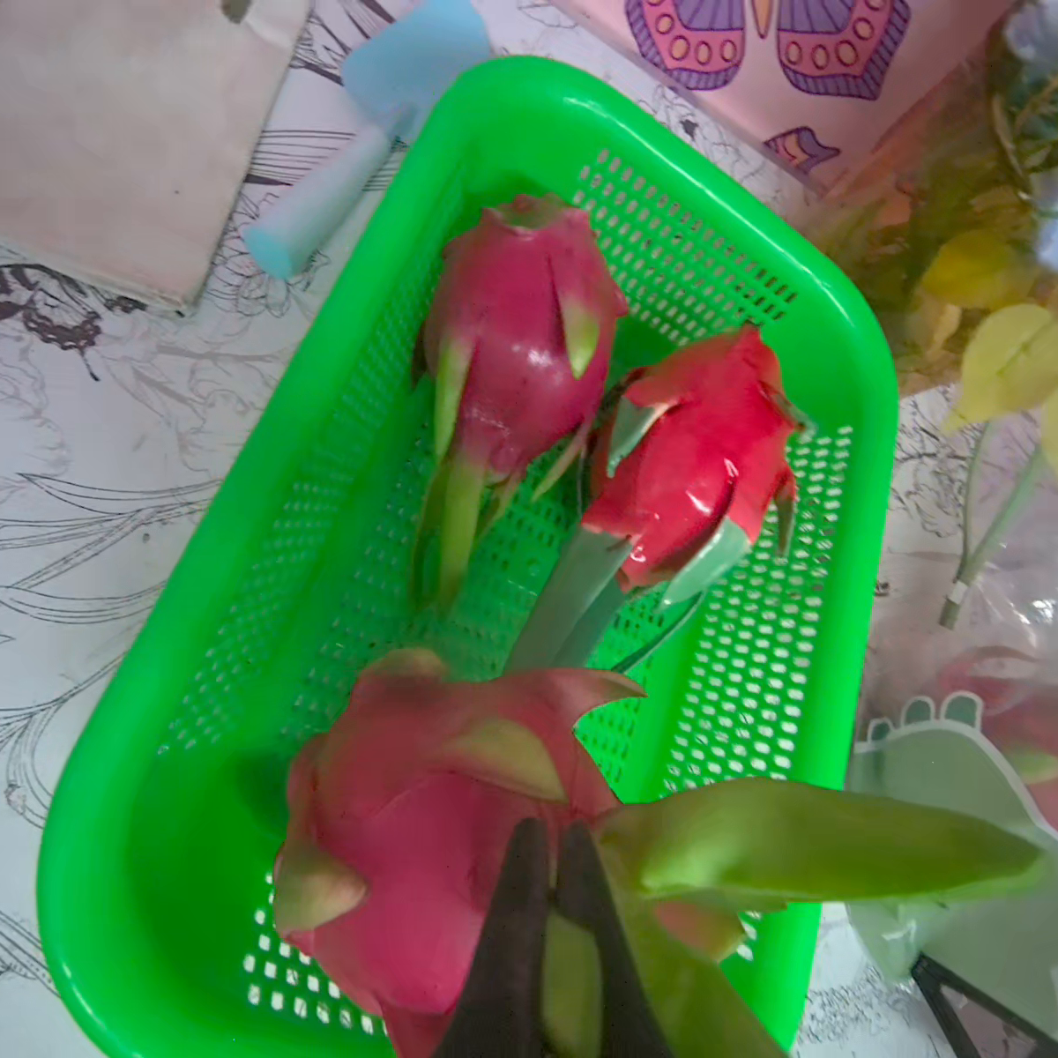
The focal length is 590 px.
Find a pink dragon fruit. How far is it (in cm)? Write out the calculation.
Pixel: (526, 306)
Edge pixels: (448, 604), (558, 199)
Apparent size = √((558 - 448)² + (604 - 199)²) = 420 px
True size ≈ 17.5 cm
Depth = focal length × true size / apparent size = 590 × 17.5 / 420 = 24.6 cm
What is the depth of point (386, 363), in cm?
25.4
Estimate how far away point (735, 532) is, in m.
0.264
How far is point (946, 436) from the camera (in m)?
0.485
